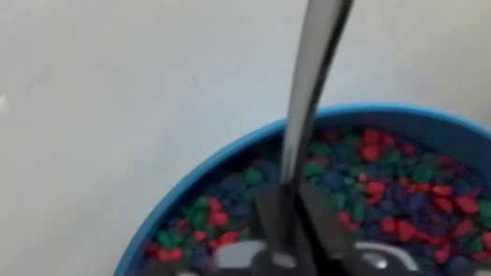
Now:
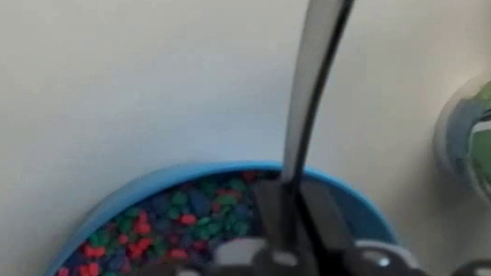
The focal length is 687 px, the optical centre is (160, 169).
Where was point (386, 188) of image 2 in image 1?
out of view
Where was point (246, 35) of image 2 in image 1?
out of view
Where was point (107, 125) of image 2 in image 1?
[165, 117]
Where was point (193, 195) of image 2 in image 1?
[270, 167]
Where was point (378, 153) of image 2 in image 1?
out of view
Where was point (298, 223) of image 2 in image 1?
on the gripper
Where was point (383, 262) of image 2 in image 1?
on the gripper
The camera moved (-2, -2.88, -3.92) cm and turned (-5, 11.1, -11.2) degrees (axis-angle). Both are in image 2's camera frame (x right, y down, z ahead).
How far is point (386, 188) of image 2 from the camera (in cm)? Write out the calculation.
Match in image 1: out of view, so can't triangulate
Depth by eye ~ 35.7 cm
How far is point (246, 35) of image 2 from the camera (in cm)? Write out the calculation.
Match in image 1: out of view, so can't triangulate
Depth by eye ~ 30.1 cm
